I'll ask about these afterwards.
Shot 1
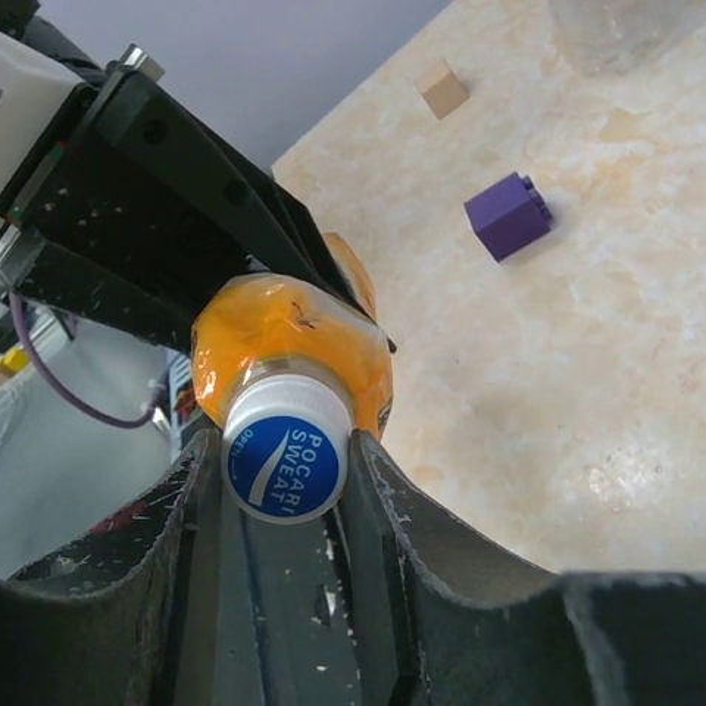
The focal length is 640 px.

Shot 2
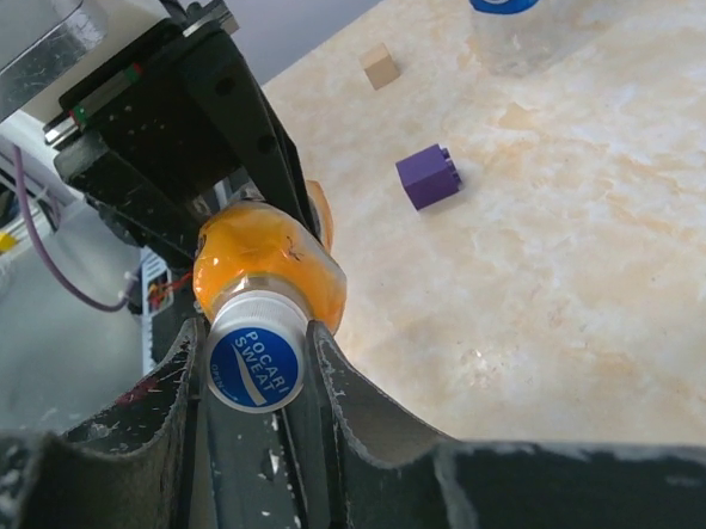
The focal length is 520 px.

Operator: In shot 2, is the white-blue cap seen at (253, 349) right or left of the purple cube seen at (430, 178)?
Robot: left
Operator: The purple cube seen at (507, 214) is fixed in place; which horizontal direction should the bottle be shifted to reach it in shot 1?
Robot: right
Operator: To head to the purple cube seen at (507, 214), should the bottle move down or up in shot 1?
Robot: up
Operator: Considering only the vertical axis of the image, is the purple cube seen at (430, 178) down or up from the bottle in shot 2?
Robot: down
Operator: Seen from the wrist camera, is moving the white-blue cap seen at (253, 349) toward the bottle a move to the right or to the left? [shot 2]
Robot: right
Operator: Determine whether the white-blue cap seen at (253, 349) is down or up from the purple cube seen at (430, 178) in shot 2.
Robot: down
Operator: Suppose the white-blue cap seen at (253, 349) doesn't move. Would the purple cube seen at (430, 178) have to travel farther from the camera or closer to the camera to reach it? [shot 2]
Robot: closer
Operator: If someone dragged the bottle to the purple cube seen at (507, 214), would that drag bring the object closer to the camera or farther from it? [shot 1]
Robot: farther
